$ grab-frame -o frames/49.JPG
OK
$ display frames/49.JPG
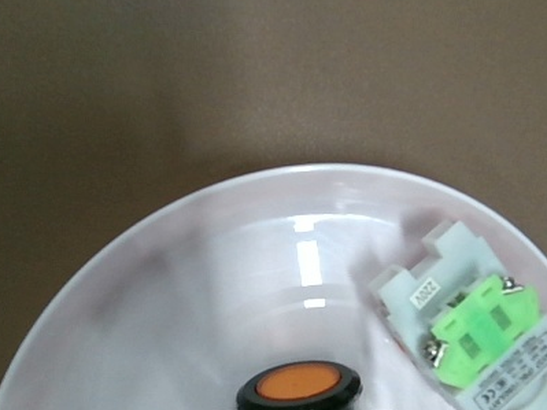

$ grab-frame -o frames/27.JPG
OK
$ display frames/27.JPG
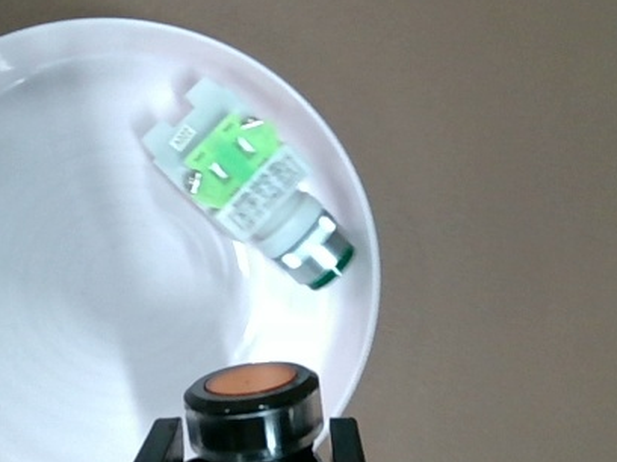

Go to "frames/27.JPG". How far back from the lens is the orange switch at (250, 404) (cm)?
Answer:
Approximately 13.4 cm
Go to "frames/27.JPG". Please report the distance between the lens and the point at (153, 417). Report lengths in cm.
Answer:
Approximately 22.1 cm
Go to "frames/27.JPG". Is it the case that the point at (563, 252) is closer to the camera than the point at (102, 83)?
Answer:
No
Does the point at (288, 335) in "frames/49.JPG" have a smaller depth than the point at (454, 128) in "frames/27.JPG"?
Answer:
Yes
